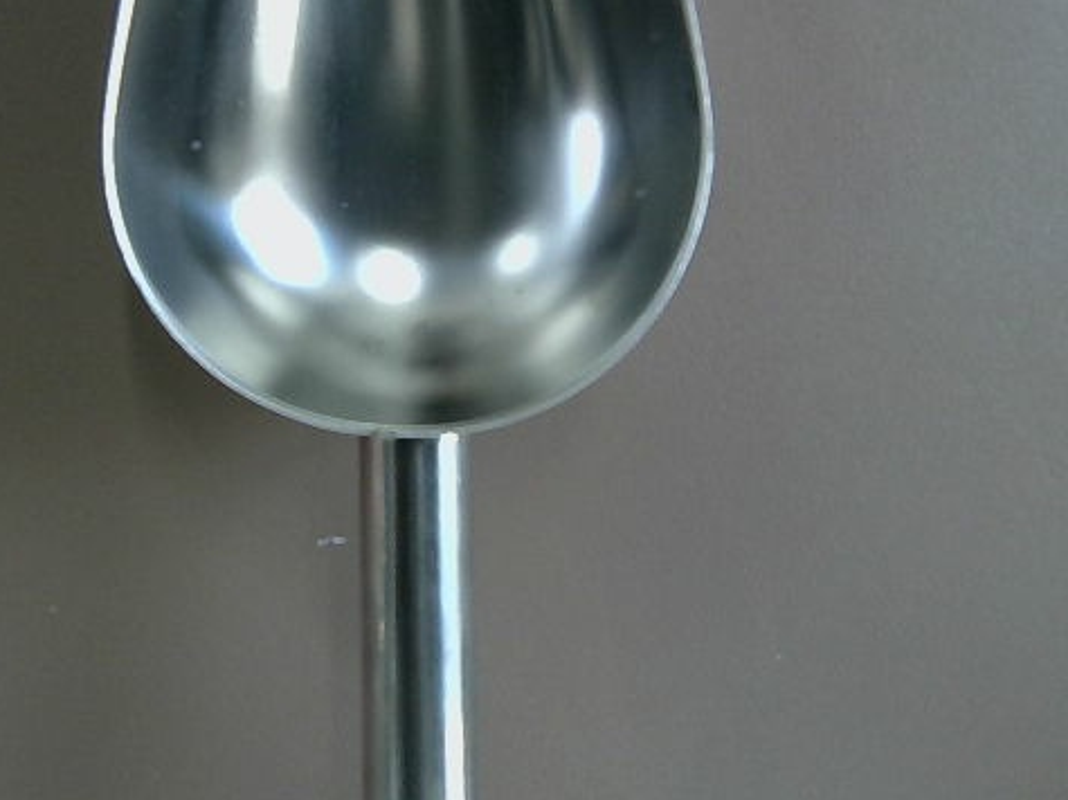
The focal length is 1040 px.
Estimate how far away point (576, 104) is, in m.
0.198
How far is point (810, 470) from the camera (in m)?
0.220
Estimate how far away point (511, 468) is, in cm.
21.9
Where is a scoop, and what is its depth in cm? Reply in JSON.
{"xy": [502, 151], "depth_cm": 19.9}
